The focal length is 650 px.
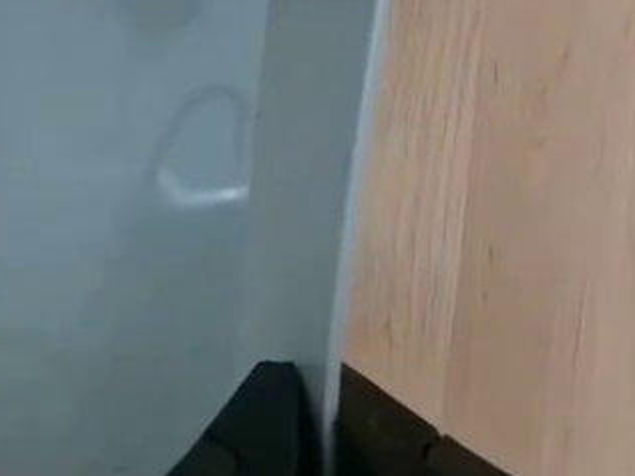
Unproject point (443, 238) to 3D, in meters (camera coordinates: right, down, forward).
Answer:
(0.029, 0.000, 0.159)

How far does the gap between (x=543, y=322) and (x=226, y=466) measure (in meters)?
0.121

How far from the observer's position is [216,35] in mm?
152

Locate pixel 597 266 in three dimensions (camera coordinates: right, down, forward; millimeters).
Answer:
(69, 7, 170)

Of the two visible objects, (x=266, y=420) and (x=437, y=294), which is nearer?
(x=266, y=420)

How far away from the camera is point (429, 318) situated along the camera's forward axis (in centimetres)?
15.9

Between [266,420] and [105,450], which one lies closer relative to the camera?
[266,420]

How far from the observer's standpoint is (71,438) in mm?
144

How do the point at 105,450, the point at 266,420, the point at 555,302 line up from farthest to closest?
the point at 555,302 → the point at 105,450 → the point at 266,420

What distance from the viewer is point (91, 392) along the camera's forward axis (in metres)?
0.145

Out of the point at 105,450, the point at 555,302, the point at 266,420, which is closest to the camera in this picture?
the point at 266,420

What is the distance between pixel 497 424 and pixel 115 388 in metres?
0.094

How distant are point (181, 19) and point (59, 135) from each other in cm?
3.9

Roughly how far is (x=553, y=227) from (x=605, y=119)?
3.0 centimetres

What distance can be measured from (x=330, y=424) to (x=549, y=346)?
0.102 meters

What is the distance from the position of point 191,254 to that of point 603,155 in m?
0.104

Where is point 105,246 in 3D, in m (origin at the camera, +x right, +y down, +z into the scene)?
(-0.050, 0.002, 0.148)

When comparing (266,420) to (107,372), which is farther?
(107,372)

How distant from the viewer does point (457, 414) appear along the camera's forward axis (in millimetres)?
162

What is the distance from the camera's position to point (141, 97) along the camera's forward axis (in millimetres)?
149

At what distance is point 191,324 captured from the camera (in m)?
0.150

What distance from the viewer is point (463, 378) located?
162 mm

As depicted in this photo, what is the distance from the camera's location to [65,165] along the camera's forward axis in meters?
0.146
